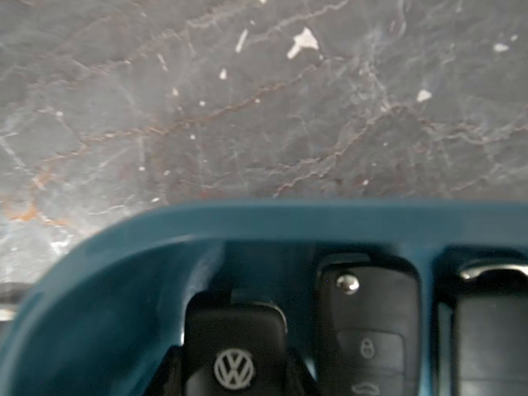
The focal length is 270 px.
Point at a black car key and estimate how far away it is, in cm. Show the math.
Location: (368, 354)
Edges: (316, 353), (420, 355)
Span in the image = √((420 - 316)² + (355 - 353)²) = 104 px
Real span ≈ 3.3 cm
Distance from the camera = focal length × real span / span in the image = 270 × 3.3 / 104 = 8.6 cm
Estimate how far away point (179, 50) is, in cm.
10.4
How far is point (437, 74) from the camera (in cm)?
9.4
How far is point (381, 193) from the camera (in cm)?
10.1
